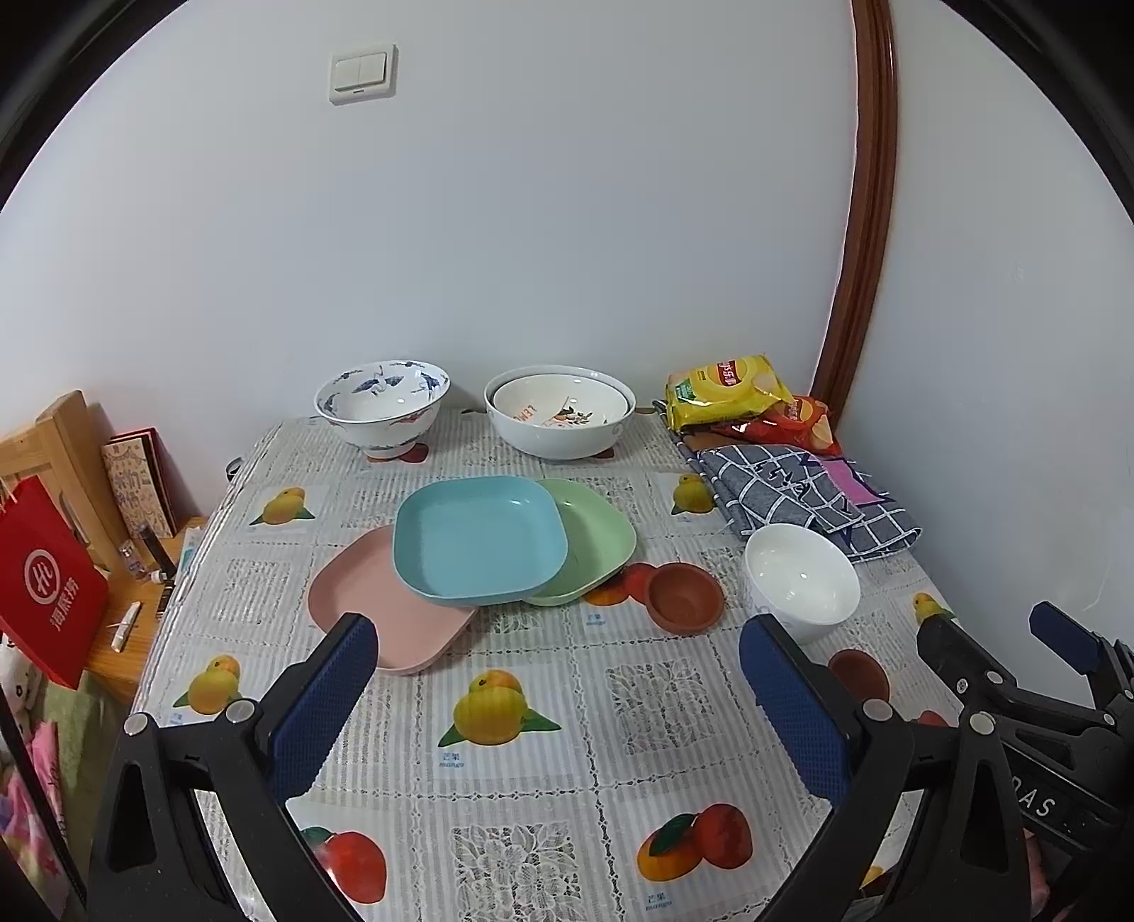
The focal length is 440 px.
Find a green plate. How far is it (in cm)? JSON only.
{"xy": [600, 536], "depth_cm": 44.4}
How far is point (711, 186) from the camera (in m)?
0.50
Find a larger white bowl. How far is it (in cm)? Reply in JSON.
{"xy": [797, 577], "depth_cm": 38.3}
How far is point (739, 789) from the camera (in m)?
0.24
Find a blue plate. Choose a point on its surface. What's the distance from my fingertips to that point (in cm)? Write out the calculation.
Where the fingertips would meet: pixel (559, 608), depth ≈ 13.1 cm
Blue plate: pixel (474, 539), depth ≈ 37.9 cm
Ahead = object depth - fingertip depth = 37.9 - 13.1 = 24.8 cm
Right of the fingertips ≈ -7.5 cm
Down from the fingertips ≈ 0.5 cm
Distance = sqrt(ahead^2 + right^2 + down^2) = sqrt(24.8^2 + (-7.5)^2 + 0.5^2) = 25.9 cm
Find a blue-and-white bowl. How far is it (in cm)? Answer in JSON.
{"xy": [380, 405], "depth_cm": 57.8}
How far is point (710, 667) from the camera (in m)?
0.33
